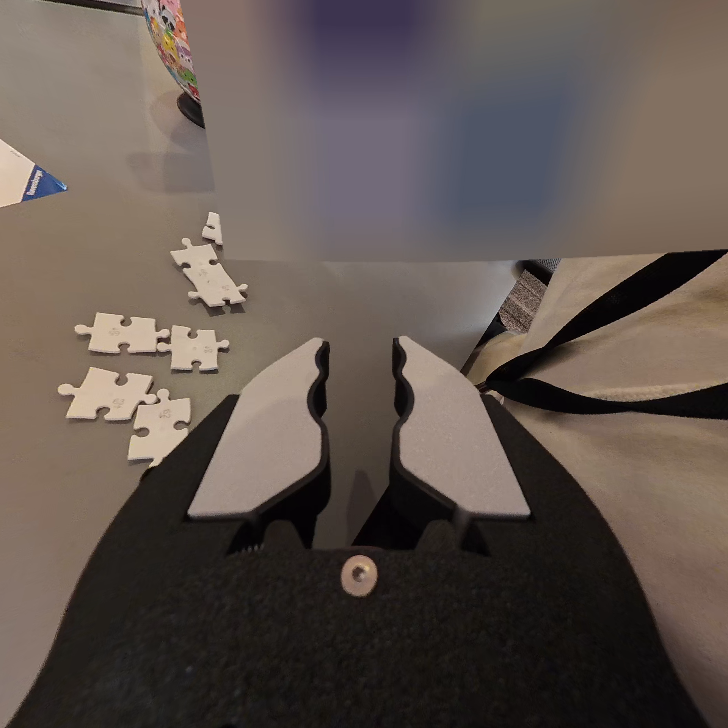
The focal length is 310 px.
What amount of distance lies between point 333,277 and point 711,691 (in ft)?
0.924

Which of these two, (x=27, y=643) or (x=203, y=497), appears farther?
(x=27, y=643)

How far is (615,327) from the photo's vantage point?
0.571 feet

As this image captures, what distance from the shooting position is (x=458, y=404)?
0.090 m

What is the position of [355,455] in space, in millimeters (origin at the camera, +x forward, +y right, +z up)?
(191, -5, -57)

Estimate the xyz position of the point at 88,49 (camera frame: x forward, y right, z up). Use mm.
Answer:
(308, -278, 317)

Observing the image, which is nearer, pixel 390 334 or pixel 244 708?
pixel 244 708

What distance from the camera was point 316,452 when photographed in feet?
0.246

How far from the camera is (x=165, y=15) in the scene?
23.5cm

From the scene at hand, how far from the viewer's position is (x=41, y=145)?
0.735 feet

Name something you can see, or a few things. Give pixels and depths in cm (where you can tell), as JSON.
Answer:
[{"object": "black strap", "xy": [589, 397]}, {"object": "ball", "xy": [173, 51], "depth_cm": 25.0}, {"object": "grey table", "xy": [98, 118], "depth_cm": 26.1}]

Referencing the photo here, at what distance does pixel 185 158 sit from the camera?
276 mm

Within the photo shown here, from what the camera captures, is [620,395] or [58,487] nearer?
[58,487]

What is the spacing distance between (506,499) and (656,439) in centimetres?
12.6

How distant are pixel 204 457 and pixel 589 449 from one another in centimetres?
18.3

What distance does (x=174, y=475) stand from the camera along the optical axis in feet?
0.227

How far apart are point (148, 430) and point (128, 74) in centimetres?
38.5

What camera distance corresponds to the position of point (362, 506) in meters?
0.176
